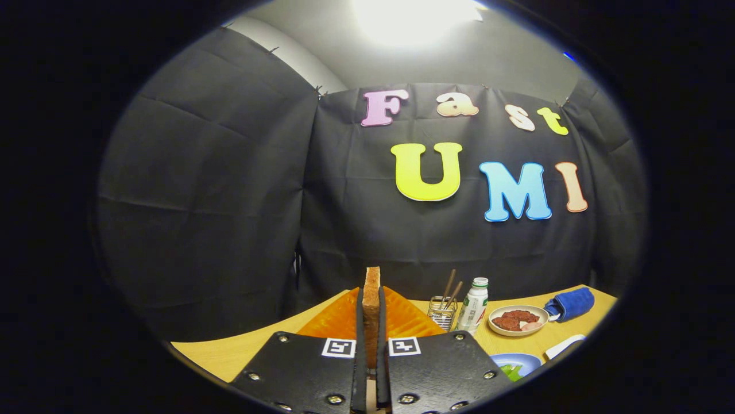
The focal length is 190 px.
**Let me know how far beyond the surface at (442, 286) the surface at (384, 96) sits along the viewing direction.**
242 millimetres

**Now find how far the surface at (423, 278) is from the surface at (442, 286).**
90 millimetres

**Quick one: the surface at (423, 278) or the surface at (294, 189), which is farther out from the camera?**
The surface at (294, 189)

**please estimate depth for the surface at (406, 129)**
856 millimetres

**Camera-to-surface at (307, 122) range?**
926 millimetres

